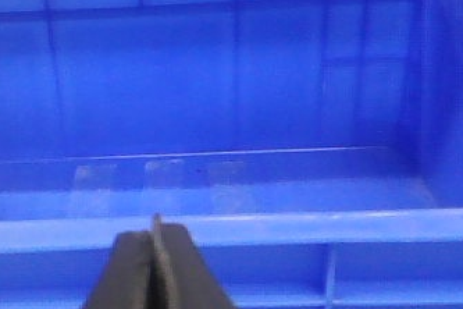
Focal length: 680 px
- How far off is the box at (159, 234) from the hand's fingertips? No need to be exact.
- 1 cm
